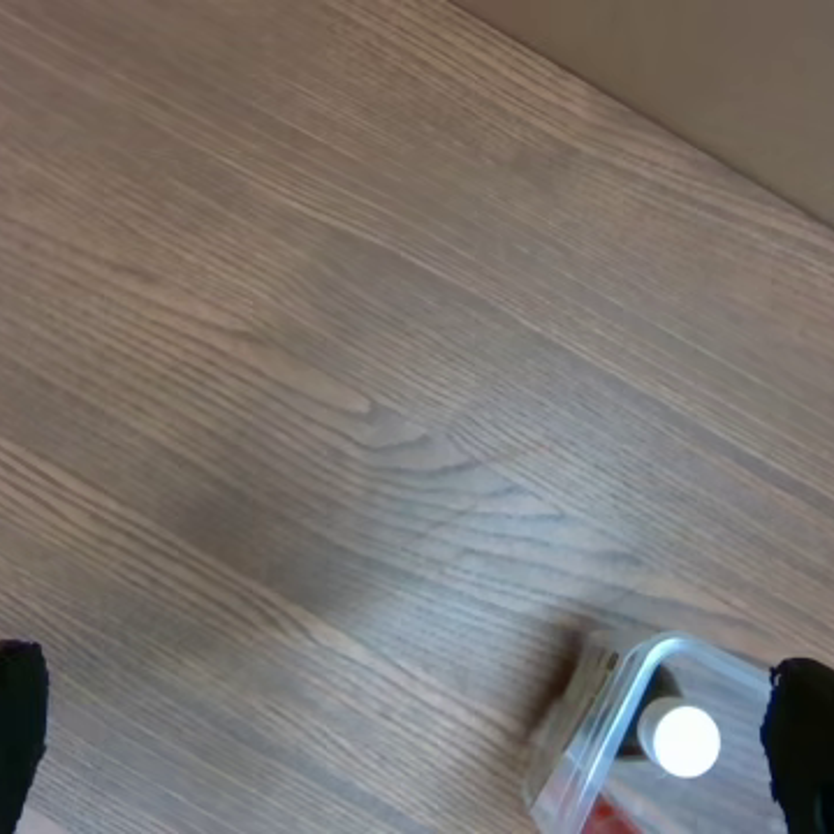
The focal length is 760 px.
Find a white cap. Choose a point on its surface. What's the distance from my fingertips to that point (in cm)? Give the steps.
Where the fingertips would meet: pixel (397, 686), depth ~ 9.5 cm
White cap: pixel (675, 728), depth ~ 32.4 cm
Forward = object depth - fingertip depth = 32.4 - 9.5 = 22.9 cm
Right of the fingertips ~ 11.8 cm
Down from the fingertips ~ 10.0 cm
Straight-line distance = sqrt(forward**2 + right**2 + down**2) = sqrt(22.9**2 + 11.8**2 + 10.0**2) = 27.6 cm
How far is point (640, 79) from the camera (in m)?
0.467
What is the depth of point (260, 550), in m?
0.425
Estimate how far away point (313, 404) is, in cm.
44.0
